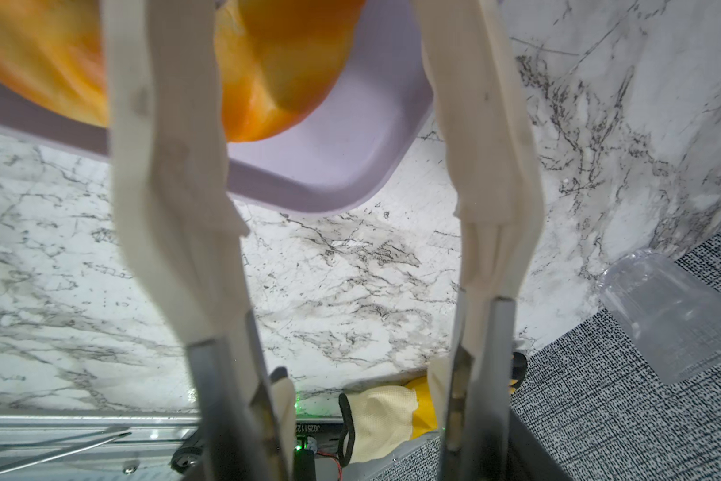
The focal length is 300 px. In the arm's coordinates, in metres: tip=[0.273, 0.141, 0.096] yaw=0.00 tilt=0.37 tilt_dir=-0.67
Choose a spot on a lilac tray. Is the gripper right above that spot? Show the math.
Lilac tray: at (323, 167)
Where the gripper would land: (329, 213)
Offset right in the image ≈ -0.001 m
Offset up in the image ≈ 0.029 m
Image right, in the arm's axes = (cos(yaw), sin(yaw)) = (cos(0.00), sin(0.00)) = (1.000, 0.000)
Image up, in the arm's axes = (-sin(yaw), cos(yaw)) = (0.000, 1.000)
Move = offset right * image right + offset up * image up = -0.001 * (1.000, 0.000) + 0.029 * (0.000, 1.000) = (-0.001, 0.029) m
Target = tip + move = (0.273, 0.141) + (-0.001, 0.029) = (0.272, 0.170) m
Distance to move = sqrt((-0.001)^2 + 0.029^2) = 0.029 m
Lined up (within 0.02 m)? 0.029 >= 0.02, so no
